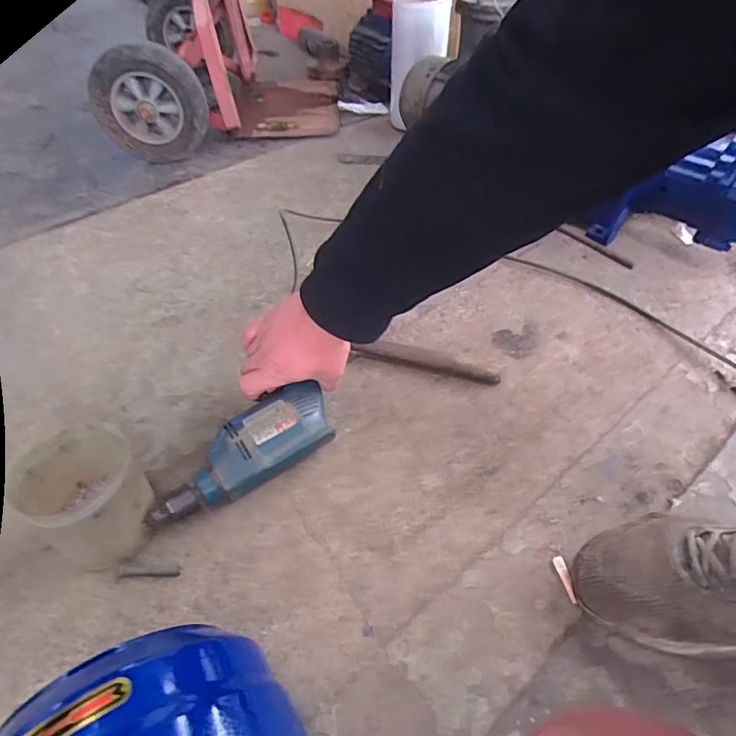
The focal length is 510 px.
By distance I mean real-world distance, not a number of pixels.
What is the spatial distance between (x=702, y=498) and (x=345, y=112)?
3.581 ft

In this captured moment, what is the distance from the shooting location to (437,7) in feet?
3.493

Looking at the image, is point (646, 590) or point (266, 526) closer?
point (646, 590)

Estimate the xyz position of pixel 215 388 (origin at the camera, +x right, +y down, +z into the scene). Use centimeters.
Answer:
(-20.3, 2.7, 68.2)

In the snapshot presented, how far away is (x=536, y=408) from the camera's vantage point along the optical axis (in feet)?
2.127

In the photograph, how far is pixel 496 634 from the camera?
0.467 meters

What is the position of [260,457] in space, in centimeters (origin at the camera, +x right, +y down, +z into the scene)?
(-11.3, 9.5, 54.4)

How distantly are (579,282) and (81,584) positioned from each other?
77.4 centimetres

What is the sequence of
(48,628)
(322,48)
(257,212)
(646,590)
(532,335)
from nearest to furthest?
(646,590), (48,628), (532,335), (257,212), (322,48)

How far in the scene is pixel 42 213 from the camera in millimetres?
983

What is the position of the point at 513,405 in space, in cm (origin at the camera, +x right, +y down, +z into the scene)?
(18.5, 4.7, 65.6)

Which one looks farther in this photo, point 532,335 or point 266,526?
point 532,335

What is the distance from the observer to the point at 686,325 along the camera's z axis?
2.461ft

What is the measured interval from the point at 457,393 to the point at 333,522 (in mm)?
233

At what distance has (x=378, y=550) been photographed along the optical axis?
525 millimetres

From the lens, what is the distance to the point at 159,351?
730 millimetres

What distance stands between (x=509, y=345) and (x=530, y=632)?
14.99 inches

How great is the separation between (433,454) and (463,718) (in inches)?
10.18

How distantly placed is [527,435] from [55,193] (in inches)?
39.69

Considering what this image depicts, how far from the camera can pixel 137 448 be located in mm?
614

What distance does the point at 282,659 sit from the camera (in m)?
0.458

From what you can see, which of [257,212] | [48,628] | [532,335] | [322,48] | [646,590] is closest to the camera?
[646,590]

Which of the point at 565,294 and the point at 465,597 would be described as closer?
the point at 465,597
